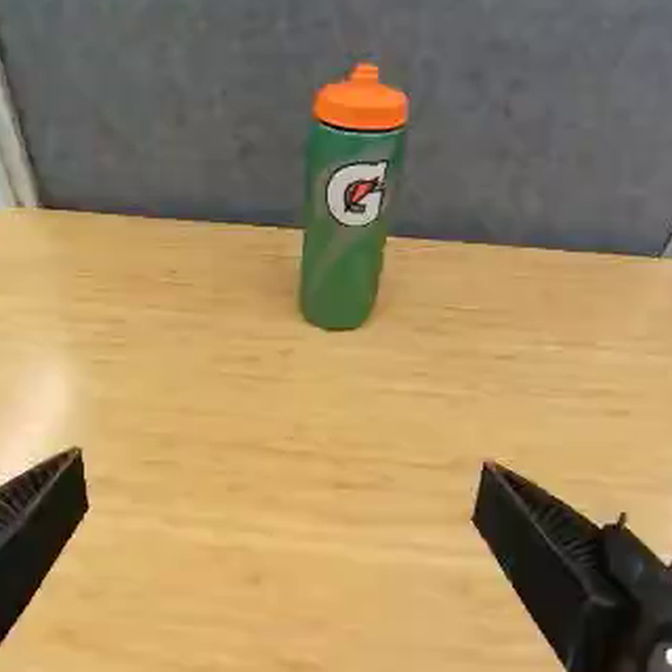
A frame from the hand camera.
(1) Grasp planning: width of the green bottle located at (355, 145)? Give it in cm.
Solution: 6.7
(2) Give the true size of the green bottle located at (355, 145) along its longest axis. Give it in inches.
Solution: 8.4
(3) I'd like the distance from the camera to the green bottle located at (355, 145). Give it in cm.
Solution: 36.6
